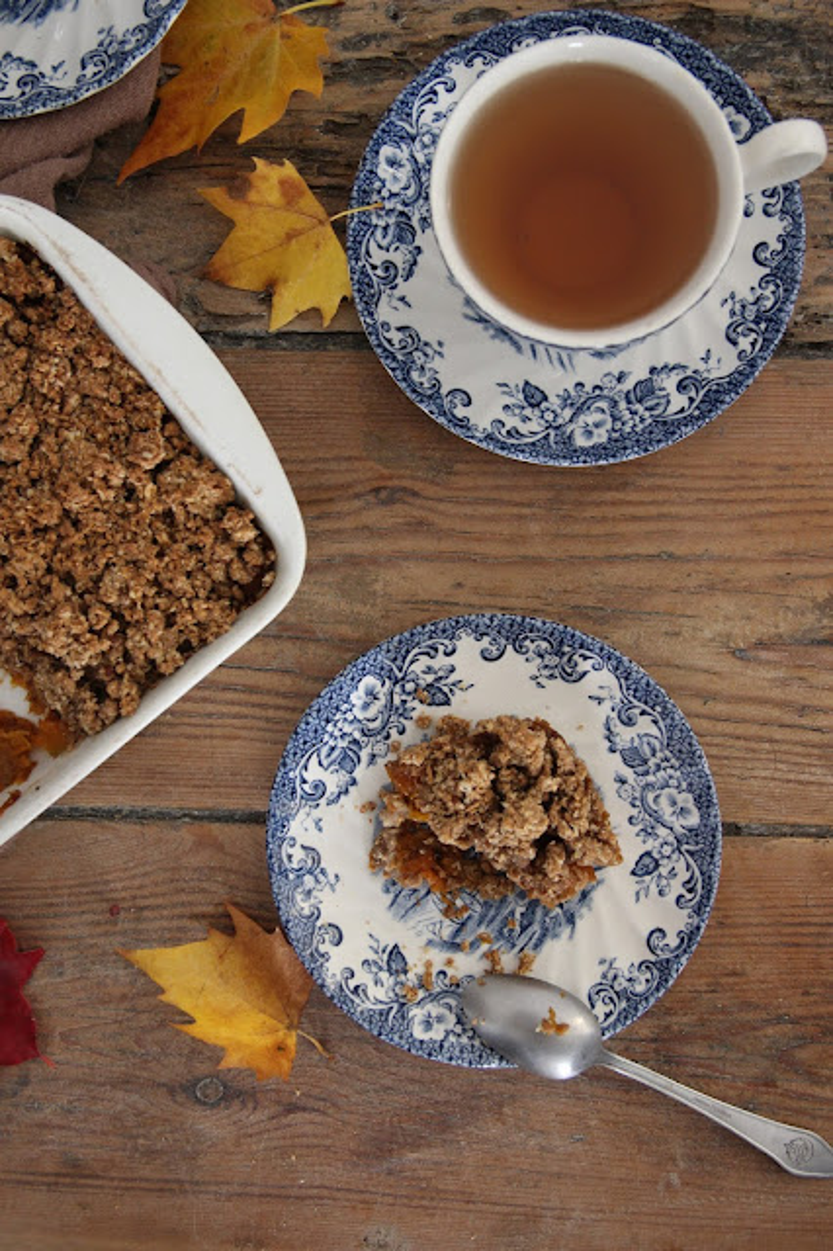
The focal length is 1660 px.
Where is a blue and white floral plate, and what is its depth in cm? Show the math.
Position in the image: (528, 370)
Edges: (352, 202), (759, 366)
Size in pixels = sqrt((759 - 352)**2 + (366 - 202)**2) = 439 px
Physical size ~ 13.5 cm
Distance = focal length * physical size / size in pixels = 1660 * 13.5 / 439 = 51.0 cm
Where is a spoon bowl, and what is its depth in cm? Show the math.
Position in the image: (534, 1025)
Edges: (464, 990), (601, 1058)
Size in pixels = sqrt((601 - 464)**2 + (1058 - 990)**2) = 153 px
Physical size ~ 4.7 cm
Distance = focal length * physical size / size in pixels = 1660 * 4.7 / 153 = 51.0 cm
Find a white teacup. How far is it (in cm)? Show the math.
Position in the image: (716, 133)
Edges: (431, 204), (826, 145)
Size in pixels = sqrt((826 - 431)**2 + (204 - 145)**2) = 399 px
Physical size ~ 11.4 cm
Distance = focal length * physical size / size in pixels = 1660 * 11.4 / 399 = 47.4 cm
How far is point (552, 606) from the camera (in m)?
0.54
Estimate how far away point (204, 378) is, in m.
0.48
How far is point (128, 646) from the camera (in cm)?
48.5
